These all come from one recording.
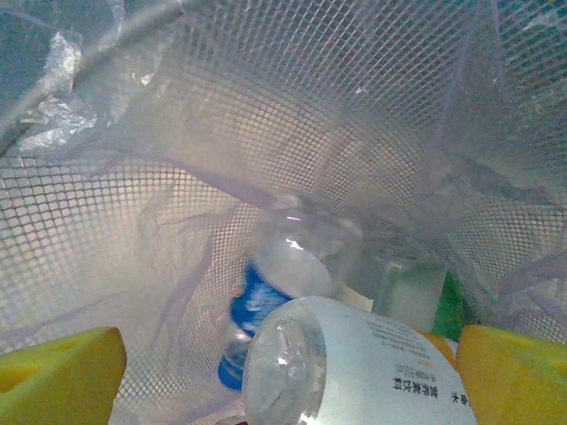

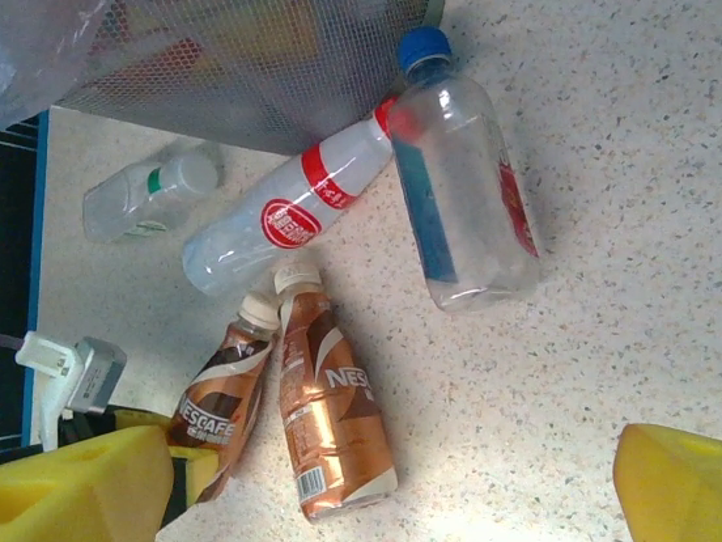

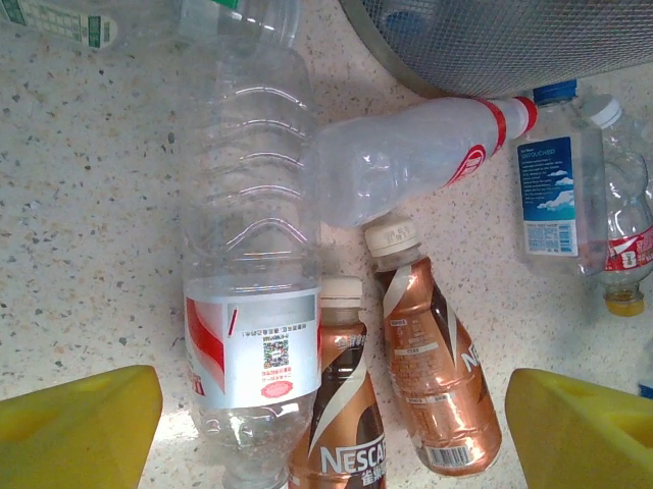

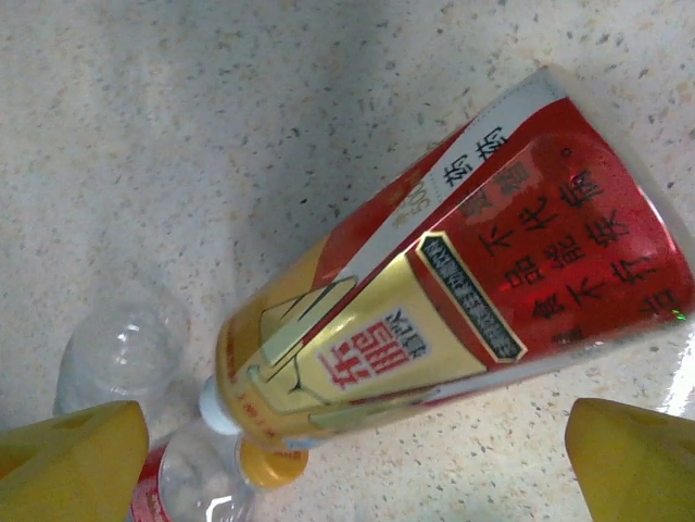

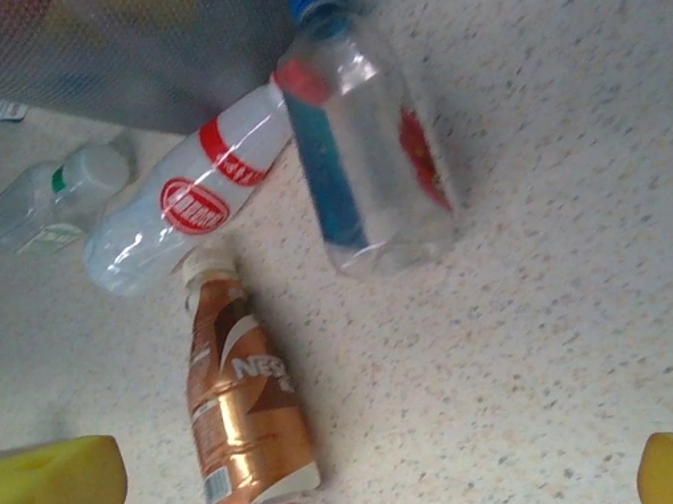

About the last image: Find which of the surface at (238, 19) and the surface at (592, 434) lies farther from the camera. the surface at (238, 19)
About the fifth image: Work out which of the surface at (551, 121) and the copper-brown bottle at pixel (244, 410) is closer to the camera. the surface at (551, 121)
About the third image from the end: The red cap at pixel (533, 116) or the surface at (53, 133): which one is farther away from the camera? the red cap at pixel (533, 116)
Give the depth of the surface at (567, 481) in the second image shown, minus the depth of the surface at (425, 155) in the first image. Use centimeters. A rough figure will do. 8 centimetres
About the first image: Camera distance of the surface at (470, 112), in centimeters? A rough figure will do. about 15 centimetres
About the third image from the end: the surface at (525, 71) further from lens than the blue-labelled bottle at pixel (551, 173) nope
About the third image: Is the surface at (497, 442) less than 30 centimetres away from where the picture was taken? yep
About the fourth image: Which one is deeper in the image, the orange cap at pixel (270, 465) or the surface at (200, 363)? the surface at (200, 363)
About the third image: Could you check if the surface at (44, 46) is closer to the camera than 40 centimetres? yep
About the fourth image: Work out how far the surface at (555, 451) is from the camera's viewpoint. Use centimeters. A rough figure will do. about 18 centimetres
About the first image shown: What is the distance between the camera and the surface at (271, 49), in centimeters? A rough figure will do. about 13 centimetres
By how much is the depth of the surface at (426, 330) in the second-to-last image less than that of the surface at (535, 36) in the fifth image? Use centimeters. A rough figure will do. 13 centimetres
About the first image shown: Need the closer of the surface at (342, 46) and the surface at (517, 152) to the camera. the surface at (342, 46)
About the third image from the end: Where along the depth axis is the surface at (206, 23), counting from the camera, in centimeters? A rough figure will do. about 18 centimetres
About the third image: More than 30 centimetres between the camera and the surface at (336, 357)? nope
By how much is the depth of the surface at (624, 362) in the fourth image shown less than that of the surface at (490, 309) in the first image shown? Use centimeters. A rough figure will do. 8 centimetres
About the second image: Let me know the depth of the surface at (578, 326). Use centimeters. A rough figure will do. about 26 centimetres
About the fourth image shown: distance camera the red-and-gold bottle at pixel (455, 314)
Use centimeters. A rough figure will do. about 10 centimetres
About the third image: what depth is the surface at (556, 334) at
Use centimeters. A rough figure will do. about 39 centimetres
